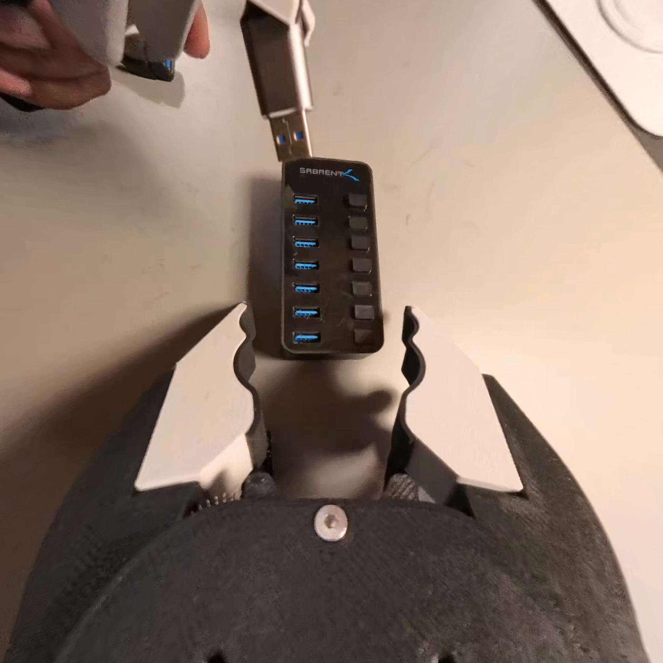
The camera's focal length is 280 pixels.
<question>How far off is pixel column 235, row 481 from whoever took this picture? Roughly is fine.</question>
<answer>0.07 m</answer>
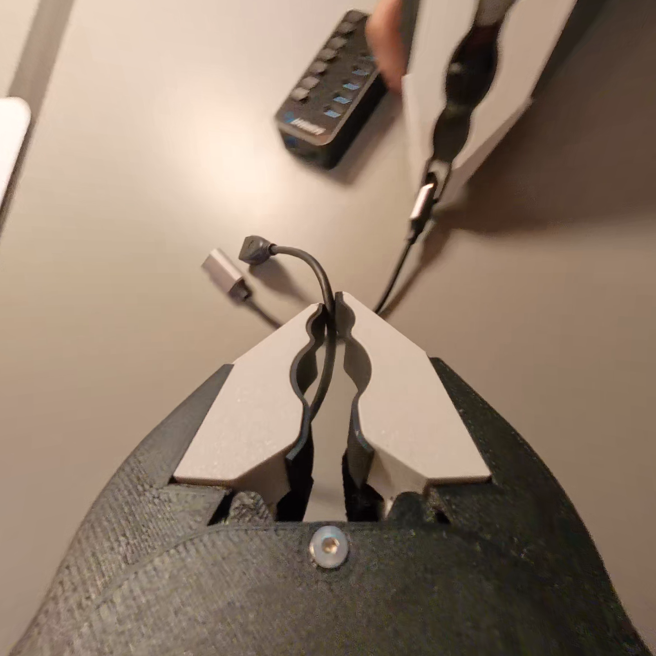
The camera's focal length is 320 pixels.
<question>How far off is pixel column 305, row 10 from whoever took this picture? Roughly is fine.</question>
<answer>0.27 m</answer>
